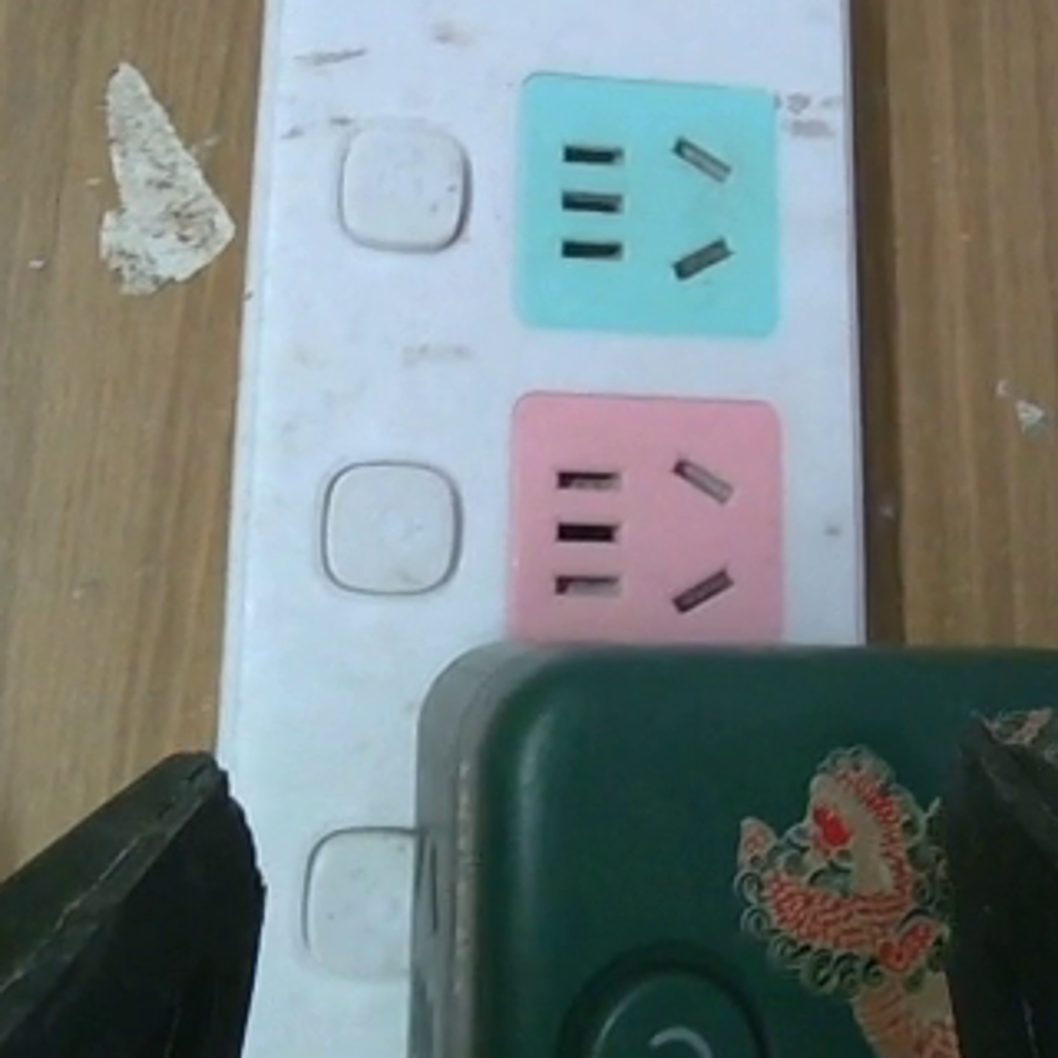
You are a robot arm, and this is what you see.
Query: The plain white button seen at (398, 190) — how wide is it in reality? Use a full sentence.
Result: The span of the plain white button seen at (398, 190) from edge to edge is 0.6 inches.
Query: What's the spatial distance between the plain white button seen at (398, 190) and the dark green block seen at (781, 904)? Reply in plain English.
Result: Straight-line distance, the plain white button seen at (398, 190) to the dark green block seen at (781, 904): 3.8 inches.
